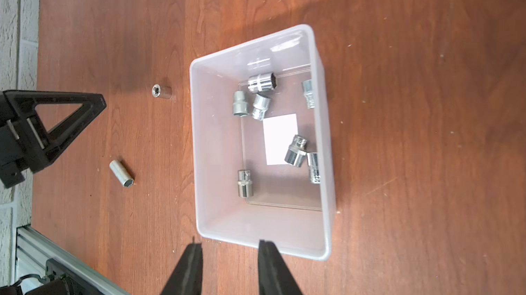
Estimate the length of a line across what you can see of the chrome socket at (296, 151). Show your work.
True size ≈ 2.6 cm
Opposite edges: (290, 164), (304, 138)
Apparent size = √((304 − 290)² + (164 − 138)²) = 30 px
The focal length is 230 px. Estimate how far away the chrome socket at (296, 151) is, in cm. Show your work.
Distance from the camera = focal length × true size / apparent size = 230 × 2.6 / 30 = 19.9 cm
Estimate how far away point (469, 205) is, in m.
0.16
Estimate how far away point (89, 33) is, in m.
0.46
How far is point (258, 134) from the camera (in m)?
0.25
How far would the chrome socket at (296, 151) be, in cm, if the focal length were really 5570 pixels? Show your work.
Distance from the camera = focal length × true size / apparent size = 5570 × 2.6 / 30 = 482.7 cm
